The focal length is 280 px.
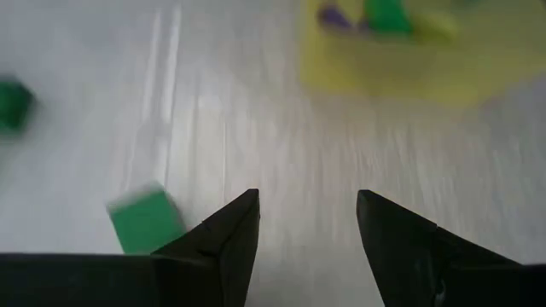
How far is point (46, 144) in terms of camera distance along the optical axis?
0.618ft

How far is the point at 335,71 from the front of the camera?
21.0 centimetres

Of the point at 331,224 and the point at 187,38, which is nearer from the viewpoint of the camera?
the point at 331,224

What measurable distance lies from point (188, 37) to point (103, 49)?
6.8 centimetres

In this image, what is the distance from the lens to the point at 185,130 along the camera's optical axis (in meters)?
0.206

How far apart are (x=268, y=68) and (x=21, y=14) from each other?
0.676ft

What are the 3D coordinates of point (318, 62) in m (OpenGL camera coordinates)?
(0.032, 0.069, -0.203)

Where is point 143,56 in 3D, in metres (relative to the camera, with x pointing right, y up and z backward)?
(-0.108, 0.082, -0.225)

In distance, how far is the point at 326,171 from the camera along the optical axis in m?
0.208

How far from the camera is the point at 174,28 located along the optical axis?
0.240 meters

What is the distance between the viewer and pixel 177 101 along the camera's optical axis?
214mm

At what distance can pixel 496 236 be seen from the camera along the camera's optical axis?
206mm

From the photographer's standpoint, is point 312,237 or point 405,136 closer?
point 312,237

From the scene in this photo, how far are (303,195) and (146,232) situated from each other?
10.4 centimetres

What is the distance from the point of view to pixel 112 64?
0.218 meters

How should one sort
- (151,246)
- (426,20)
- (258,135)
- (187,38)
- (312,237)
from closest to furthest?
(151,246), (312,237), (258,135), (187,38), (426,20)

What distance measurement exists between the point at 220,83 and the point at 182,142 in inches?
2.36

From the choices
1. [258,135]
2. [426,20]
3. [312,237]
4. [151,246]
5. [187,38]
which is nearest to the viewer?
[151,246]

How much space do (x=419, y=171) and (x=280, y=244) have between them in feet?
0.411

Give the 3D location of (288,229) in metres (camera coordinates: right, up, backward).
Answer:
(0.009, -0.050, -0.189)

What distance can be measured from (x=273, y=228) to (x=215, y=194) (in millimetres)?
46

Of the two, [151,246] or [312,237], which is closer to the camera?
[151,246]

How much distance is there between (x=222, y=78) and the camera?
0.228 metres
